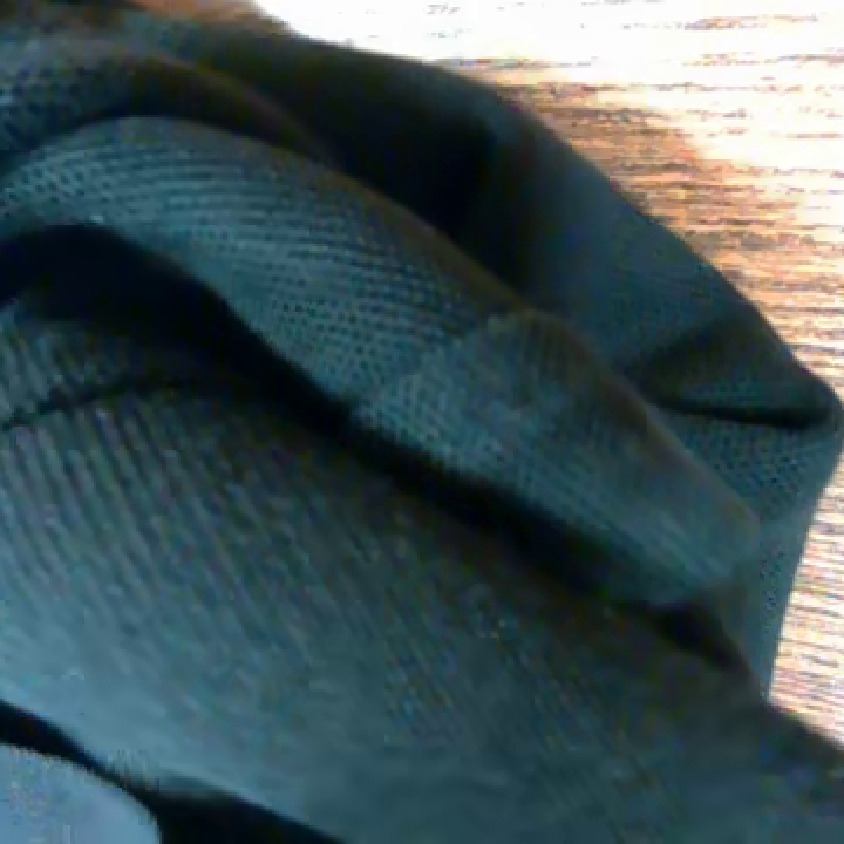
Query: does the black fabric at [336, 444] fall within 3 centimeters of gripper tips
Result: no
